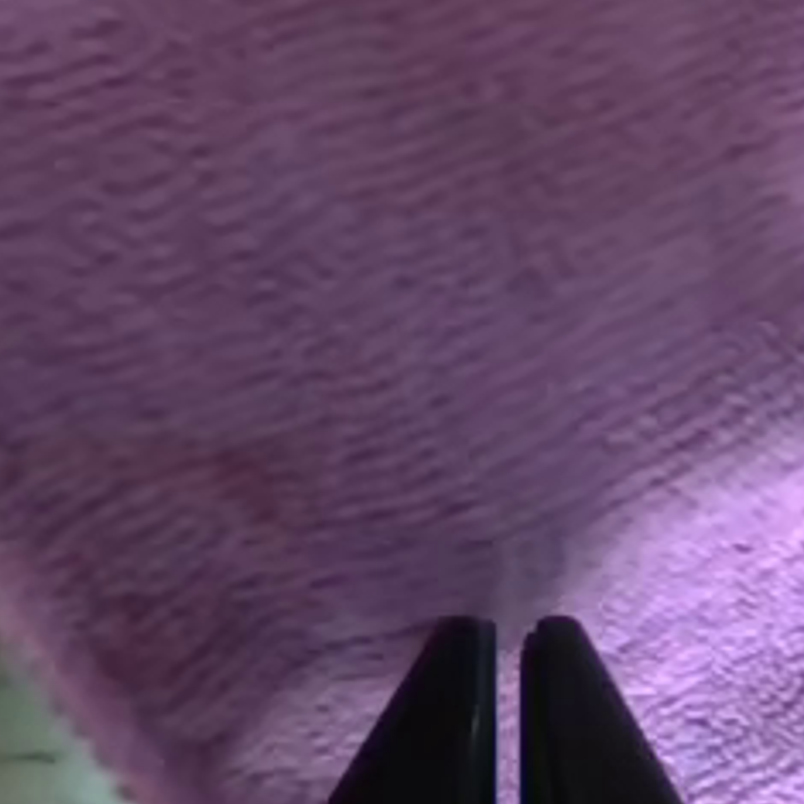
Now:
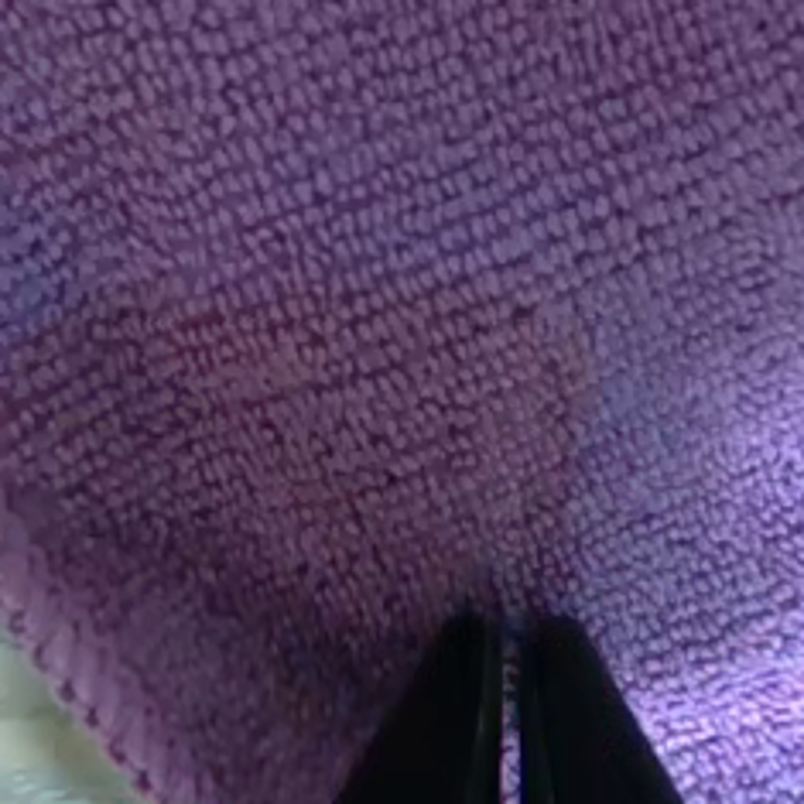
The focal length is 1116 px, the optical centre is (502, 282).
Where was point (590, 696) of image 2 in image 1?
on the gripper
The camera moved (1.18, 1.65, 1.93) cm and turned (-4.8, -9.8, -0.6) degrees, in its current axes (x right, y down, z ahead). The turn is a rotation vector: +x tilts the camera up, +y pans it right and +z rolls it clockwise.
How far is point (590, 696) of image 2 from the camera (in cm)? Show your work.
In image 1: it moves with the camera, so can't triangulate
Depth by eye ≈ 7.6 cm
